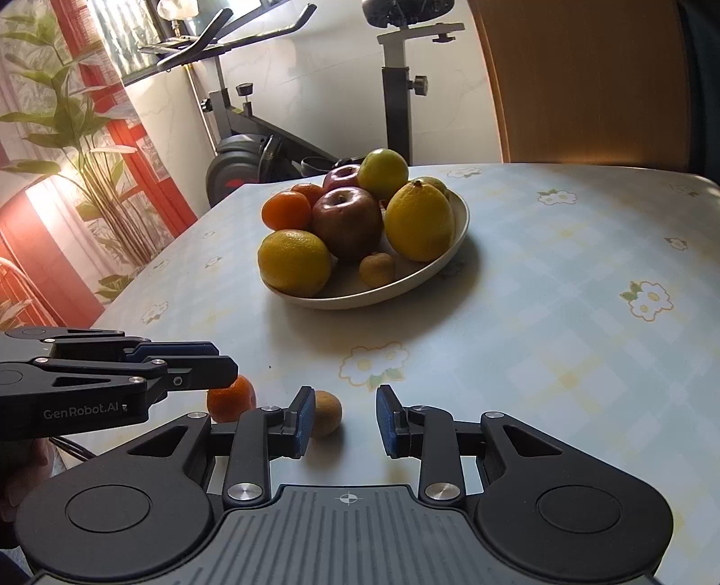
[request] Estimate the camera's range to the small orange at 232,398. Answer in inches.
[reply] 7.2 inches
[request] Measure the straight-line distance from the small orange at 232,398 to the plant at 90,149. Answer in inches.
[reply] 34.0 inches
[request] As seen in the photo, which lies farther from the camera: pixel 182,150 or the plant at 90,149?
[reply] pixel 182,150
